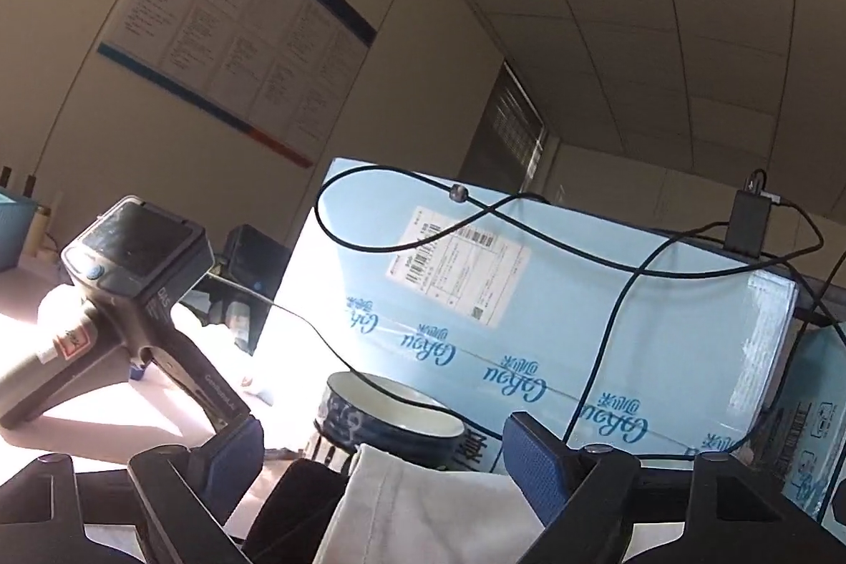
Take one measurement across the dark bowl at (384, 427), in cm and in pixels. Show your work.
Actual size ≈ 10.8 cm
Opposite edges: (319, 403), (466, 435)
Size in pixels = √((466 − 319)² + (435 − 403)²) = 150 px
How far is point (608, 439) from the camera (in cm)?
35.9
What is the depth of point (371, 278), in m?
0.51
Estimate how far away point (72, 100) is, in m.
1.43
